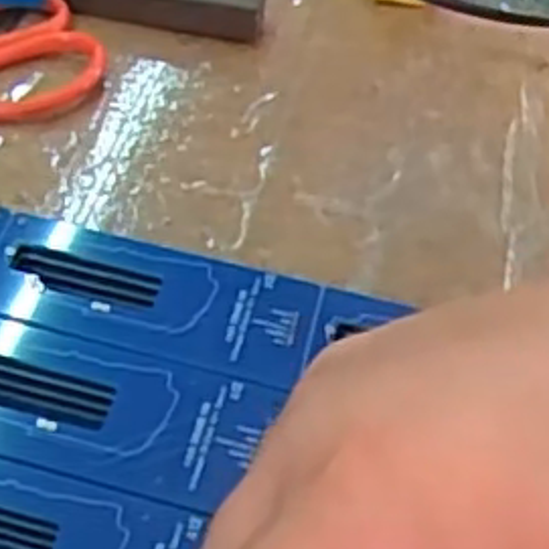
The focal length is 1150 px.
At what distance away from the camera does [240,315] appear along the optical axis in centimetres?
30.8

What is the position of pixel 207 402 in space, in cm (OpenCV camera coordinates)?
(-1.7, 3.1, 28.5)

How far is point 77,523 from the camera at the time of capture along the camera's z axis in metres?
0.26

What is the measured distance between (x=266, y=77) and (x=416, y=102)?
56 mm

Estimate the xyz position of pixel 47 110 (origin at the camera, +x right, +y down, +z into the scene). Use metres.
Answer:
(-0.078, -0.056, 0.388)

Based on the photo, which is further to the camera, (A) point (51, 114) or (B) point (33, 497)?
(A) point (51, 114)

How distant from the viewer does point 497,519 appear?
18.3 cm

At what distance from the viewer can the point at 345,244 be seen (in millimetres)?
364

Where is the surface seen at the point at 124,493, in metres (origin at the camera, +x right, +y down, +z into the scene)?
(-0.034, 0.050, 0.264)

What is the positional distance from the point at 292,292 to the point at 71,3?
0.18m

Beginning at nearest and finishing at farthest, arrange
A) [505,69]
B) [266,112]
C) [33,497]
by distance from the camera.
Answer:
[33,497] → [266,112] → [505,69]

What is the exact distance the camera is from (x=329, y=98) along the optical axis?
0.42m

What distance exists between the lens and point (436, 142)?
410mm

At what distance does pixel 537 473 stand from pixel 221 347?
0.13 metres

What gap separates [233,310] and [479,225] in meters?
0.11

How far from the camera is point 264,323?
1.008 feet

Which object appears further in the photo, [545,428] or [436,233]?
[436,233]

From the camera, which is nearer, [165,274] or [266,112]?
[165,274]

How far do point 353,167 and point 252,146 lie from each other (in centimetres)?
3.5

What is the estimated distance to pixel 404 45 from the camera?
45.6 centimetres

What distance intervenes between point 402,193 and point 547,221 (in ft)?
0.15

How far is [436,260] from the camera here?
363mm

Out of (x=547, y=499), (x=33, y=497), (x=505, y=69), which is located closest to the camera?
(x=547, y=499)
